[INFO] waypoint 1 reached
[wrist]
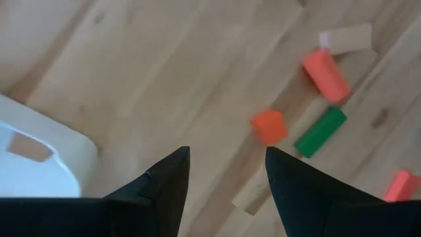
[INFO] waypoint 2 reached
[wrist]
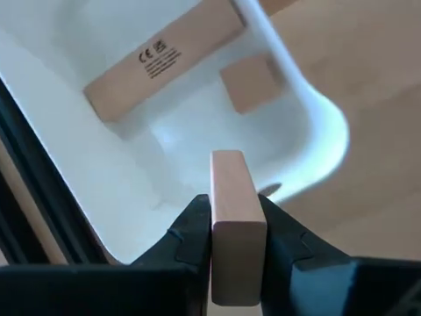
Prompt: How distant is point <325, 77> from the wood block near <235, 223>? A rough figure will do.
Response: About 0.16 m.

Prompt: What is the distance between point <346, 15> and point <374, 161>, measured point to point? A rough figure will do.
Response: About 0.10 m.

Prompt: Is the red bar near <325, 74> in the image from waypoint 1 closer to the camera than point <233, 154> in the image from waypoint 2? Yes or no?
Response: No.

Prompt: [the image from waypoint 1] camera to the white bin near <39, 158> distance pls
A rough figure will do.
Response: About 0.21 m.

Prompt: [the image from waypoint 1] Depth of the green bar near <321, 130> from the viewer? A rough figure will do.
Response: About 0.28 m.

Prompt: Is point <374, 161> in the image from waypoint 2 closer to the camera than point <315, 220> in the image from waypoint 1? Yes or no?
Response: No.

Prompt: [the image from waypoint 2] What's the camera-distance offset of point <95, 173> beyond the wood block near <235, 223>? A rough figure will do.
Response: About 0.11 m.

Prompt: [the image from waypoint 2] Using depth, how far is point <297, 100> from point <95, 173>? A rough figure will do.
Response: About 0.15 m.

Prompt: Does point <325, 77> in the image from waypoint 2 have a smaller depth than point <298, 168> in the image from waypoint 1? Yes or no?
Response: No.

